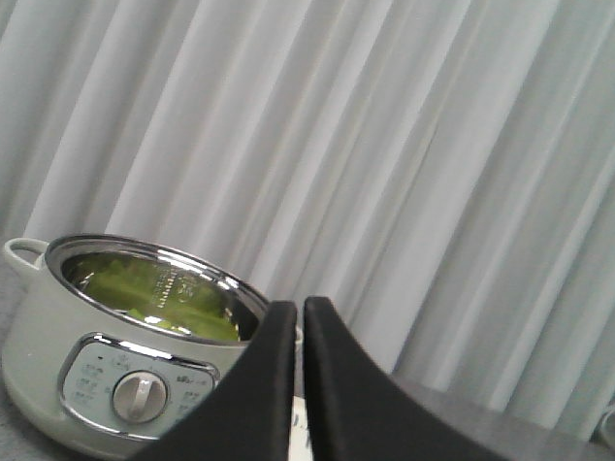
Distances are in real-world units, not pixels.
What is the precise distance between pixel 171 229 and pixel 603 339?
90.2cm

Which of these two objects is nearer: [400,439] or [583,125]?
[400,439]

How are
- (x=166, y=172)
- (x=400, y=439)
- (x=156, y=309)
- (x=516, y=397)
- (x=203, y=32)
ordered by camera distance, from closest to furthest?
(x=400, y=439) → (x=156, y=309) → (x=203, y=32) → (x=166, y=172) → (x=516, y=397)

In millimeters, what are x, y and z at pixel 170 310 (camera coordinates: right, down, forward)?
(-163, 94, 575)

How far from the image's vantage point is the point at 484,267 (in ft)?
3.00

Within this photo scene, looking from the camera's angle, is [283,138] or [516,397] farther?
[516,397]

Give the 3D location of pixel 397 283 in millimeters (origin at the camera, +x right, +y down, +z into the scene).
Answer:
(167, 99, 908)

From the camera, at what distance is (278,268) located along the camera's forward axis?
867 mm

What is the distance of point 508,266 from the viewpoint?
93.8 centimetres

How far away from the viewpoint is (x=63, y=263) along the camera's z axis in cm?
46.0

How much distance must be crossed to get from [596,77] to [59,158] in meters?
0.95

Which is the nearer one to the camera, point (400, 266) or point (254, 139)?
point (254, 139)

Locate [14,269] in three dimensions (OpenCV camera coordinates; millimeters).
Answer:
(-261, 34, 428)

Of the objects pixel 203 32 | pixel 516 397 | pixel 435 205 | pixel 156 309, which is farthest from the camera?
pixel 516 397

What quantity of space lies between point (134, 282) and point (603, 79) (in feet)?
2.89

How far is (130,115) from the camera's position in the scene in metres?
0.82

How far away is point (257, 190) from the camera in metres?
0.85

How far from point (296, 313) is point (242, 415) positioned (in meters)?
0.04

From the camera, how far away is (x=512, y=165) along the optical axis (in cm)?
89.9

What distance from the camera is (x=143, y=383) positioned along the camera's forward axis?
14.67 inches

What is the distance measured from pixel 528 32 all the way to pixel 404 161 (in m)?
0.31

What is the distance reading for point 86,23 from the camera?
78.6cm

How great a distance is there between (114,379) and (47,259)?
0.13 metres
